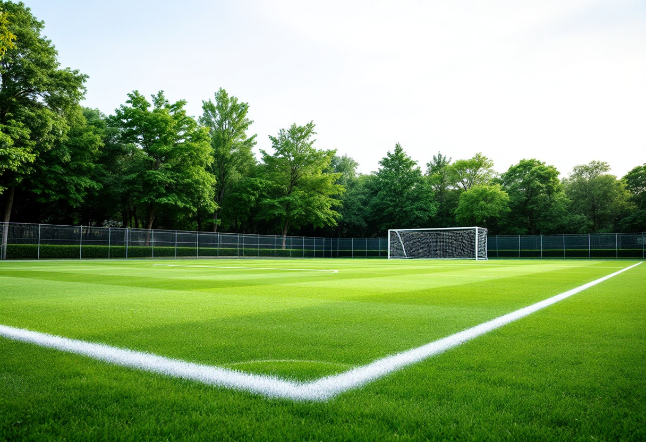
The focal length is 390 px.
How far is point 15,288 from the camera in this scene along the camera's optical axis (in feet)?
23.6

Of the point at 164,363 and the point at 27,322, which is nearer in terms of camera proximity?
the point at 164,363

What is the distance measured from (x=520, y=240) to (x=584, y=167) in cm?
2552

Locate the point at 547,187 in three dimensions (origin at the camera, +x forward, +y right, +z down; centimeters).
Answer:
(4716, 2724, -403)

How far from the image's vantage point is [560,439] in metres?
1.54

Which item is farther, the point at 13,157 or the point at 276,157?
the point at 276,157

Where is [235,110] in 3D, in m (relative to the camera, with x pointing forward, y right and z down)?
(42.00, -9.45, -11.97)

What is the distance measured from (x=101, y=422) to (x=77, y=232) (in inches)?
1179

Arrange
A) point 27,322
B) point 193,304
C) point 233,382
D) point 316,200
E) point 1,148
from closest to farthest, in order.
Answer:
point 233,382 < point 27,322 < point 193,304 < point 1,148 < point 316,200

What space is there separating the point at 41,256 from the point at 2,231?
2.51 m

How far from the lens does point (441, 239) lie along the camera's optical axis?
4000cm

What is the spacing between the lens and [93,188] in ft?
102

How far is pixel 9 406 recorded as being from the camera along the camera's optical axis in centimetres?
180

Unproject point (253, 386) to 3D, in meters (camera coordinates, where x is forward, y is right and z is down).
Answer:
(2.12, -0.38, 0.90)

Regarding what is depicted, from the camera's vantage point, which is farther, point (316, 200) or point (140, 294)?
point (316, 200)

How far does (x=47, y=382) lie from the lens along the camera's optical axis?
7.03 feet

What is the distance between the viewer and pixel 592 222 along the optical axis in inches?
1831

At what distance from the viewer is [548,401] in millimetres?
1912

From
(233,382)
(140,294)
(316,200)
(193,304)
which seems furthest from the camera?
(316,200)

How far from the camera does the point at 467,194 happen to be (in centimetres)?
4622

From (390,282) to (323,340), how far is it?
641 centimetres

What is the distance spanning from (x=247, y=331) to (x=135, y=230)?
29.9 meters

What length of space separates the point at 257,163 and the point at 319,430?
48.7 meters
